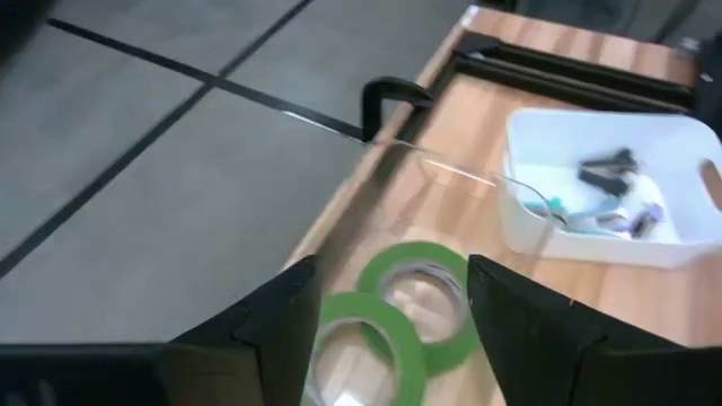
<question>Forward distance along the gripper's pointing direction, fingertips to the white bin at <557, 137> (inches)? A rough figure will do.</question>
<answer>About 12 in.</answer>
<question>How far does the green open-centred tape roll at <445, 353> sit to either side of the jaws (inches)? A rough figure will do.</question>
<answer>Looks like 2 in right.</answer>
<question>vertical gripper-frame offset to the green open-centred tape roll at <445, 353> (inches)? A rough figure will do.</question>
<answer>A correction of 7 in down.</answer>
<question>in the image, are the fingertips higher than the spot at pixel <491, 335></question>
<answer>Yes.</answer>
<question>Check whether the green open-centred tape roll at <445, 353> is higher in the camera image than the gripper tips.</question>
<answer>No.</answer>
